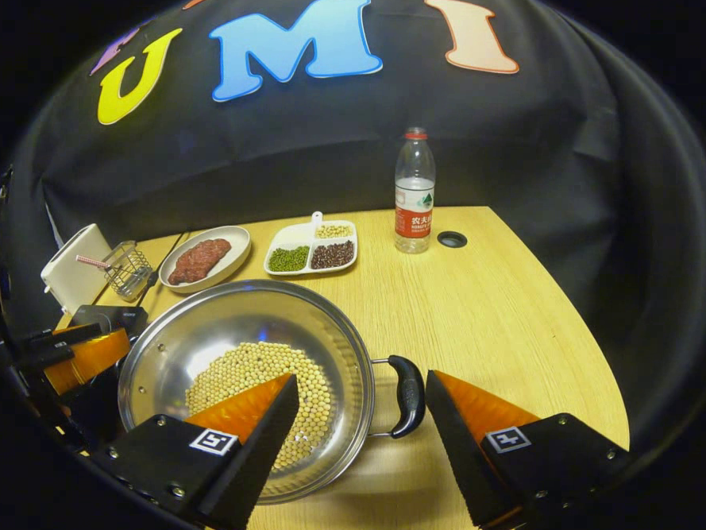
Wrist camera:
Q: What's the z-distance of the spot at pixel (450, 145) from the camera?
A. 17 inches
B. 33 inches
A: A
Q: Please compare the spot at pixel (334, 290) and the spot at pixel (337, 428) and say which is nearer to the camera.
A. the spot at pixel (337, 428)
B. the spot at pixel (334, 290)
A: A
Q: If you measured from the camera, how much farther would the spot at pixel (348, 125) be than the spot at pixel (391, 323)?
A. 9 inches
B. 5 inches
C. 18 inches
D. 3 inches
A: B
Q: I'm wondering how far the spot at pixel (555, 247) is from the spot at pixel (348, 125).
A. 25 inches
B. 12 inches
C. 50 inches
D. 6 inches
A: A
Q: From this vantage point, how far off is the spot at pixel (555, 247)?
A. 21 inches
B. 11 inches
C. 41 inches
D. 78 inches
A: A
Q: how far is it the spot at pixel (391, 323) to the spot at pixel (376, 249)
A. 7 inches
B. 2 inches
C. 14 inches
D. 3 inches
A: A
Q: How far do you reckon the spot at pixel (337, 428) is from the spot at pixel (450, 145)?
A. 10 inches
B. 22 inches
A: B
